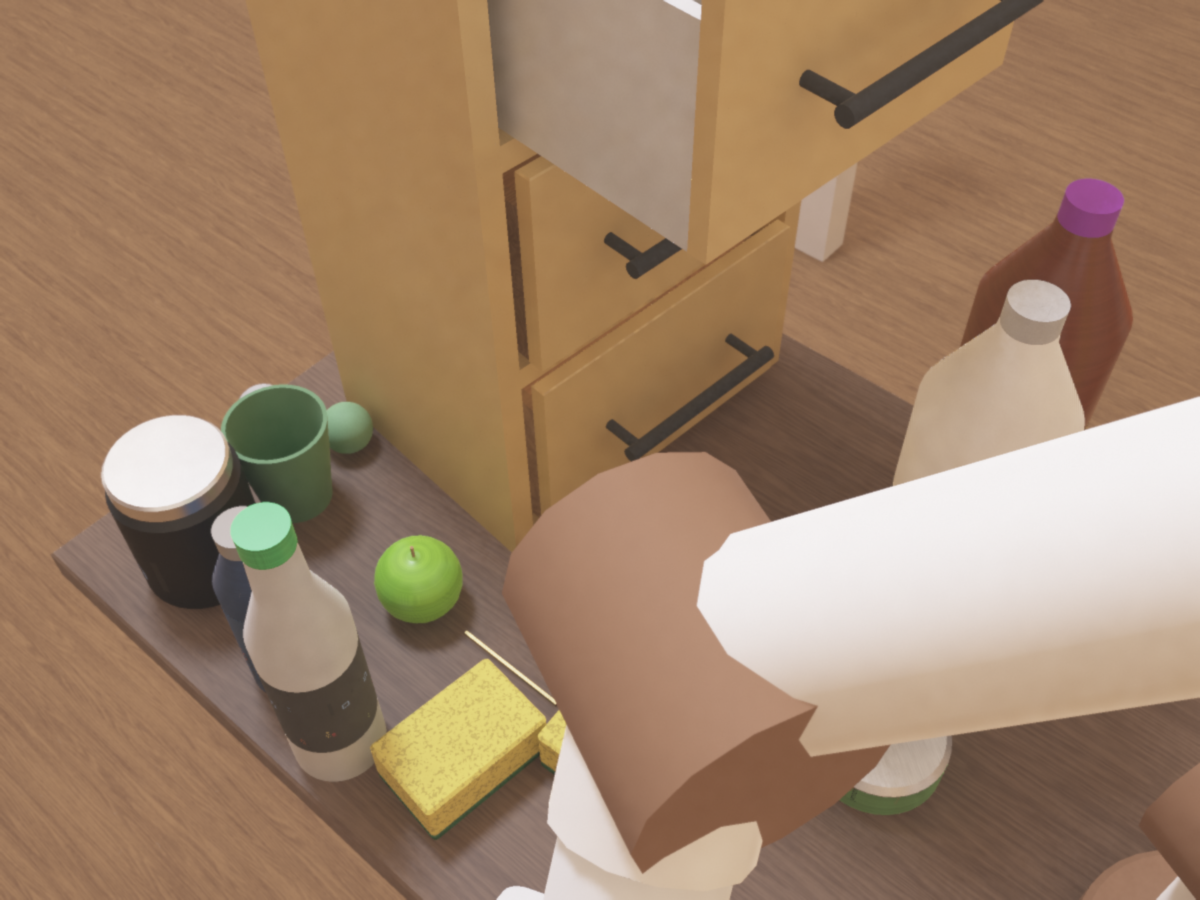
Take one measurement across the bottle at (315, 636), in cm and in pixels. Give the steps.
Actual size ≈ 5.8 cm
Edge pixels: (251, 658), (354, 624)
Size in pixels = √((354 - 251)² + (658 - 624)²) = 108 px
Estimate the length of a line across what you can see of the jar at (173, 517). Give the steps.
Actual size ≈ 8.6 cm
Edge pixels: (126, 542), (246, 479)
Size in pixels = √((246 - 126)² + (542 - 479)²) = 136 px
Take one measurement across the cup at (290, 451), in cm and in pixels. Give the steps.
Actual size ≈ 10.0 cm
Edge pixels: (257, 389), (322, 511)
Size in pixels = √((322 - 257)² + (511 - 389)²) = 138 px
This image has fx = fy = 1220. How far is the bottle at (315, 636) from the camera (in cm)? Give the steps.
Distance from the camera = focal length · actual size / size in pixels = 1220 · 5.8 / 108 = 65.5 cm
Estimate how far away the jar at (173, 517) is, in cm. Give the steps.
Distance from the camera = focal length · actual size / size in pixels = 1220 · 8.6 / 136 = 77.1 cm
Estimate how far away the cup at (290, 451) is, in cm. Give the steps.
Distance from the camera = focal length · actual size / size in pixels = 1220 · 10.0 / 138 = 88.4 cm
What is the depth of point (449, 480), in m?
0.900
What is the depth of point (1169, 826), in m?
0.558
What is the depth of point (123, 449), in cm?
80.0
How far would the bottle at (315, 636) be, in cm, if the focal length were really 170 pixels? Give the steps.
Distance from the camera = focal length · actual size / size in pixels = 170 · 5.8 / 108 = 9.1 cm
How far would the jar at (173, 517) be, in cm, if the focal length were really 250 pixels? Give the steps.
Distance from the camera = focal length · actual size / size in pixels = 250 · 8.6 / 136 = 15.8 cm
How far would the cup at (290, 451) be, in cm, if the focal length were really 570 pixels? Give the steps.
Distance from the camera = focal length · actual size / size in pixels = 570 · 10.0 / 138 = 41.3 cm
